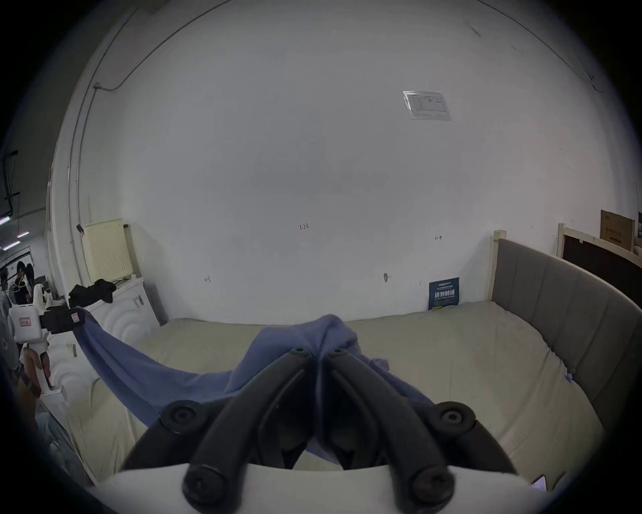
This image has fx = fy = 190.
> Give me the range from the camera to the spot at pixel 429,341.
0.60 m, roughly.
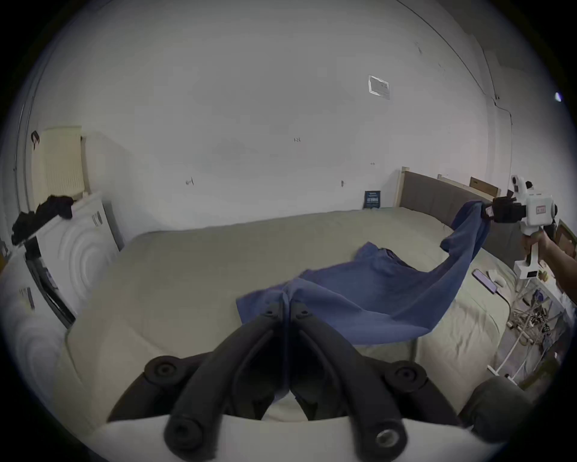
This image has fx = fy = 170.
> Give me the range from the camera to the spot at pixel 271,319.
0.09 m, roughly.
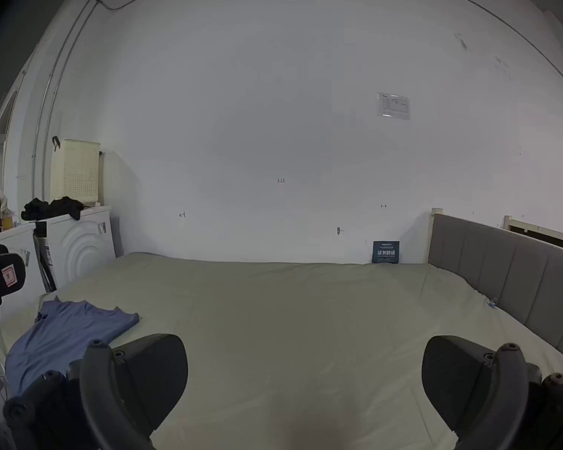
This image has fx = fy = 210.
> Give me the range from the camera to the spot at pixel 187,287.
0.84 m, roughly.
